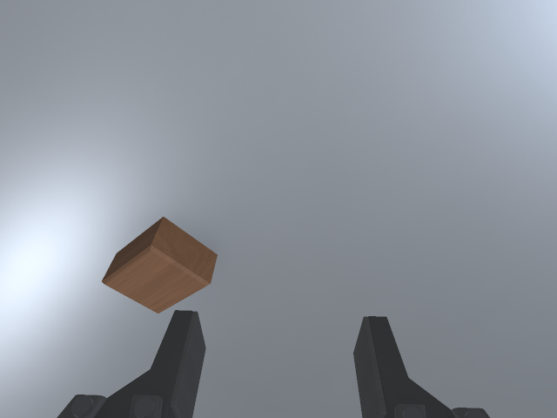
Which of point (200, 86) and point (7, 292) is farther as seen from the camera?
point (7, 292)

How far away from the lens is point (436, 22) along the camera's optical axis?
0.096 meters

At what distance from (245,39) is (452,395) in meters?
0.264

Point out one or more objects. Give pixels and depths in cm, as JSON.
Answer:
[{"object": "block", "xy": [161, 266], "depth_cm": 14.1}]

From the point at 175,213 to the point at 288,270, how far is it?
5.8 centimetres

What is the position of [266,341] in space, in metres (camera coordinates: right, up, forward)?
(-0.007, -0.079, 0.212)

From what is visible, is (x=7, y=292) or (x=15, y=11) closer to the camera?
(x=15, y=11)

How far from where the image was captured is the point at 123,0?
96 millimetres

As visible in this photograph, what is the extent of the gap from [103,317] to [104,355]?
4.9 cm

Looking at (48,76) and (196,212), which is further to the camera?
(196,212)

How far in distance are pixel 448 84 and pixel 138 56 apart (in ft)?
0.304

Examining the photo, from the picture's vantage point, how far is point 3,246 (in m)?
0.167

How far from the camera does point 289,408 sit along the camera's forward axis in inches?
10.95

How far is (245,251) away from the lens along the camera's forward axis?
16.0 centimetres

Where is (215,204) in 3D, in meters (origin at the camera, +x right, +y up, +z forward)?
(-0.025, 0.002, 0.143)

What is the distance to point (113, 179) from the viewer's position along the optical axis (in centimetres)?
13.7

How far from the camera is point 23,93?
11.6 cm

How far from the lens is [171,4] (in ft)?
0.316
